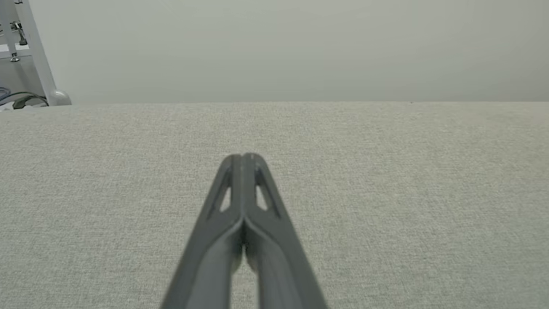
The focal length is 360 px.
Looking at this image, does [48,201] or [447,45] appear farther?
[447,45]

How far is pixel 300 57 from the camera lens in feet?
2.188

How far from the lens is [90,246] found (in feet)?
0.857

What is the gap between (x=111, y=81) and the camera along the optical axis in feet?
2.269

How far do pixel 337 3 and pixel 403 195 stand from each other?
1.336 feet

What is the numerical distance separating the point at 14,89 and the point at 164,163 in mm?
1223

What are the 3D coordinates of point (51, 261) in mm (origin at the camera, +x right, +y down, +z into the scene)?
(-165, 80, 248)

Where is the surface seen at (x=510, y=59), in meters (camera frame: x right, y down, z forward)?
(0.430, -0.175, 0.687)

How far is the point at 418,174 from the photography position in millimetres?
352

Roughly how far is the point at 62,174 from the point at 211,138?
15.4 centimetres

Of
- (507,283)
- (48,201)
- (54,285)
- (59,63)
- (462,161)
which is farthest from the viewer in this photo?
(59,63)

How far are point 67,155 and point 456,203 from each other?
1.223 ft

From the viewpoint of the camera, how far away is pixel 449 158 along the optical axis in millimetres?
375

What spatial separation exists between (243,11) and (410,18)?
288 mm

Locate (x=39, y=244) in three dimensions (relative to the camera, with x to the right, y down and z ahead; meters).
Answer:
(-0.183, 0.071, 0.259)

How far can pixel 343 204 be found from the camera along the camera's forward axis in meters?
0.312

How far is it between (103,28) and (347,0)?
0.442 m

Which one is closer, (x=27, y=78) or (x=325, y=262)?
(x=325, y=262)

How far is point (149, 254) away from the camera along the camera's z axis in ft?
0.853

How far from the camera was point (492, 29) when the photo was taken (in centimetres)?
65.0

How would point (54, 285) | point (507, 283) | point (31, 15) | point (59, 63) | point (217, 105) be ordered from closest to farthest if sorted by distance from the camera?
1. point (54, 285)
2. point (507, 283)
3. point (217, 105)
4. point (31, 15)
5. point (59, 63)

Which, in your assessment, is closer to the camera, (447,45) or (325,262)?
(325,262)

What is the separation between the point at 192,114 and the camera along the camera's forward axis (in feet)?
1.421
